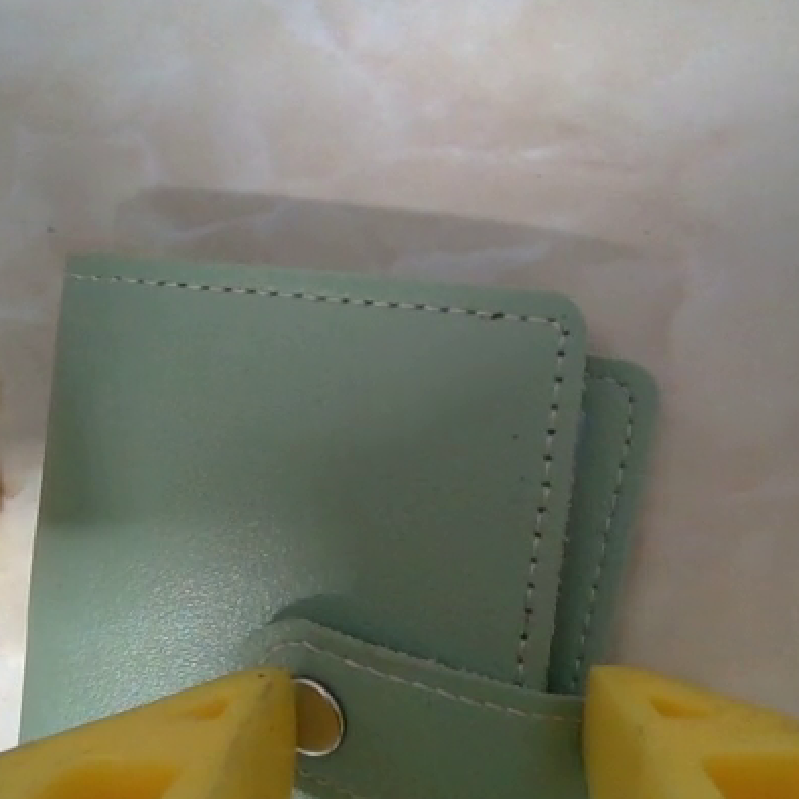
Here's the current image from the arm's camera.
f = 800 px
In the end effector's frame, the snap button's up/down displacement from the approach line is 5 mm down.
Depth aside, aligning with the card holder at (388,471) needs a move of 6 mm to the left and 24 mm up.
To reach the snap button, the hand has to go left.
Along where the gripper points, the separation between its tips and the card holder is 14 mm.
